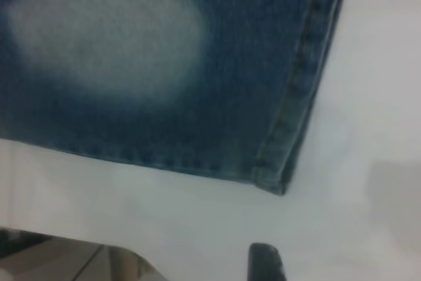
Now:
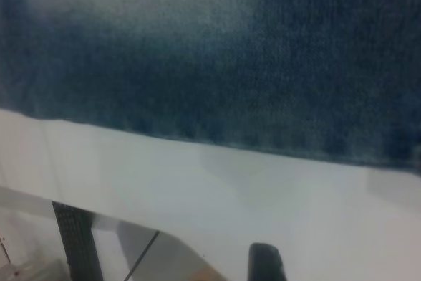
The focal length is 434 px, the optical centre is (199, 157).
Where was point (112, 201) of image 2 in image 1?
[75, 225]
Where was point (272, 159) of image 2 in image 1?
[219, 187]
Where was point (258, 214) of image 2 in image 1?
[204, 228]
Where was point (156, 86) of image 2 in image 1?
[143, 133]
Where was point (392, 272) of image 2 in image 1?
[289, 262]
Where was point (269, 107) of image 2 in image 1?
[224, 152]
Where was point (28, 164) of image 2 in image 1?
out of view
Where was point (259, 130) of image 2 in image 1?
[215, 166]
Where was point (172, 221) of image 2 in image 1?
[131, 238]
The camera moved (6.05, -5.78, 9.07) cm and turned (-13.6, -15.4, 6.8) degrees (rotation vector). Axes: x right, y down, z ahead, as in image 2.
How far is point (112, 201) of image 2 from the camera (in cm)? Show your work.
Match in image 1: (75, 225)
Lens distortion: small
Corrected for the turn = (75, 225) rotated by (13.6, 15.4, -6.8) degrees = (198, 127)
Shift in x = 198 − 112 = 86 px
Pixels from centre = 198 − 199 = -1 px
Depth = (focal length × move right − pixels from centre × move ahead) / shift = (434 × 6.05 − (-1) × 9.07) / 86 = (2625.7 − (-9.07)) / 86 = 2634.77 / 86 = 30.6 cm
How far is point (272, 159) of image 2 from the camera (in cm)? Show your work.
Match in image 1: (219, 187)
Lens distortion: small
Corrected for the turn = (219, 187) rotated by (13.6, 15.4, -6.8) degrees = (339, 72)
Shift in y = 72 − 159 = -87 px
Pixels from centre = 72 − 157 = -85 px
Depth = (focal length × move down − pixels from centre × move ahead) / shift = (434 × (-5.78) − (-85) × 9.07) / (-87) = (-2508.52 − (-770.95)) / (-87) = -1737.57 / (-87) = 20.0 cm
